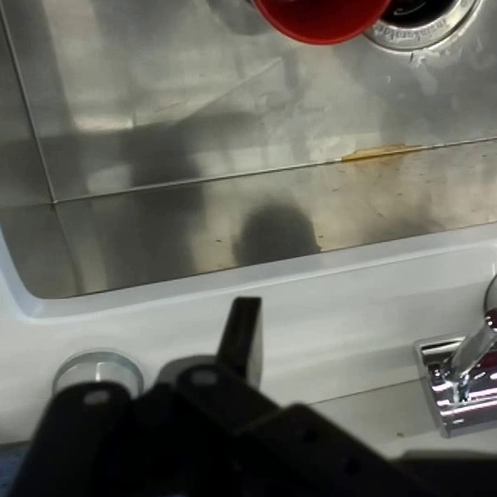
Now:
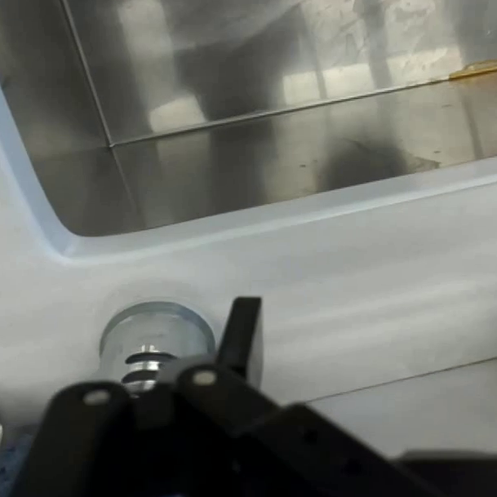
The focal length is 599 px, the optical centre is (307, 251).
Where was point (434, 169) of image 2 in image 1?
[322, 252]
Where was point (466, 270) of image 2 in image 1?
[338, 329]
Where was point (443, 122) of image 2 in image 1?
[330, 207]
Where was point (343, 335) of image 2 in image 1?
hidden
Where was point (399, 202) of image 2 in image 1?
[289, 281]
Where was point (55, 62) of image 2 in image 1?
[10, 133]
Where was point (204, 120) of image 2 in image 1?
[137, 184]
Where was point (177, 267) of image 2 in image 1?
[119, 326]
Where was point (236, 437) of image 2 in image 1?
on the gripper
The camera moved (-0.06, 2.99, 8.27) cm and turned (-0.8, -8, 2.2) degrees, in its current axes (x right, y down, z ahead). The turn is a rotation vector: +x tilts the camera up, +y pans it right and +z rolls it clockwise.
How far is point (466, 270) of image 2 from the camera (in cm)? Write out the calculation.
Same point in image 1: (338, 329)
Lens distortion: small
With the camera's turn undone = (338, 329) rotated by (0.8, 8, -2.2) degrees = (426, 319)
Shift in y = 319 − 270 = 49 px
Pixels from centre = 319 − 251 = 68 px
Depth = (focal length × move down − pixels from centre × move ahead) ÷ shift = (599 × 2.99 − 68 × 8.27) ÷ 49 = (1791.01 − 562.36) ÷ 49 = 1228.65 ÷ 49 = 25.1 cm
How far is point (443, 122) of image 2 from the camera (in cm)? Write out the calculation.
Same point in image 1: (330, 207)
Lens distortion: small
With the camera's turn undone = (330, 207) rotated by (0.8, 8, -2.2) degrees = (413, 195)
Shift in y = 195 − 122 = 73 px
Pixels from centre = 195 − 251 = -56 px
Depth = (focal length × move down − pixels from centre × move ahead) ÷ shift = (599 × 2.99 − (-56) × 8.27) ÷ 73 = (1791.01 − (-463.12)) ÷ 73 = 2254.13 ÷ 73 = 30.9 cm
